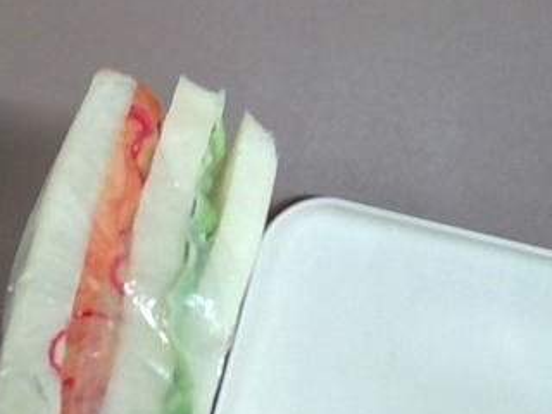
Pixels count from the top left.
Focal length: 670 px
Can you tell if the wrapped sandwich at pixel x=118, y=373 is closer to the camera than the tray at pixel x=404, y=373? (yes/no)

yes

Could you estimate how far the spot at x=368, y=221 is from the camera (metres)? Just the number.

0.359

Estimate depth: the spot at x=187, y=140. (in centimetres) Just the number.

13.8

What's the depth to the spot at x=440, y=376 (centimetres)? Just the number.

37.9

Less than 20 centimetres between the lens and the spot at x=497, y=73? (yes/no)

no

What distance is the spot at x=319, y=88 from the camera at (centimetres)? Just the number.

34.7

